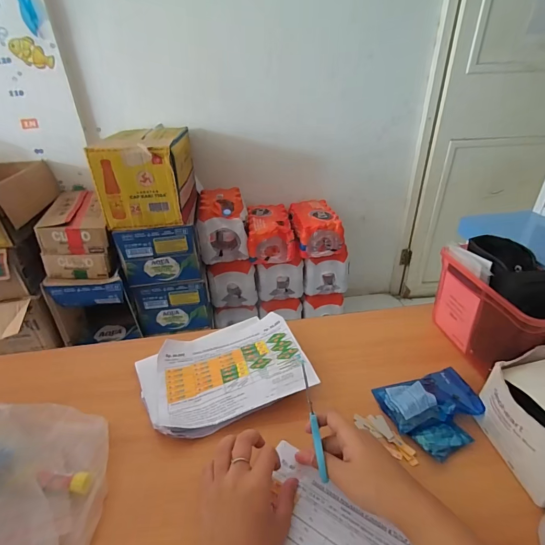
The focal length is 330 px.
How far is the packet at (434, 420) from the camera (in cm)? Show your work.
Edges: (385, 386), (444, 461)
Actual size ~ 12.3 cm
Size in the image = sqrt((444 - 385)**2 + (461 - 386)**2) = 95 px
Distance from the camera = focal length * actual size / size in the image = 330 * 12.3 / 95 = 42.7 cm
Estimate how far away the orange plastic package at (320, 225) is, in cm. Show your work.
Edges: (316, 200), (316, 258)
Actual size ~ 25.7 cm
Size in the image = 258 - 200 = 58 px
Distance from the camera = focal length * actual size / size in the image = 330 * 25.7 / 58 = 146.2 cm
